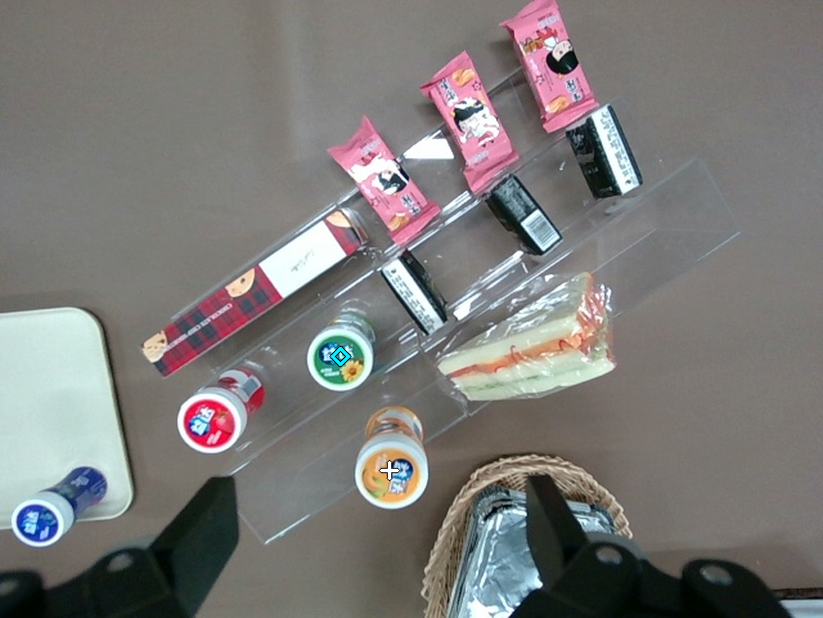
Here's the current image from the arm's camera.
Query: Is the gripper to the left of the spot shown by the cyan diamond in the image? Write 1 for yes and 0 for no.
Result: 0
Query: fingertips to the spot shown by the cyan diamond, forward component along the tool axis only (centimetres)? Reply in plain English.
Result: Close to 26.3 cm.
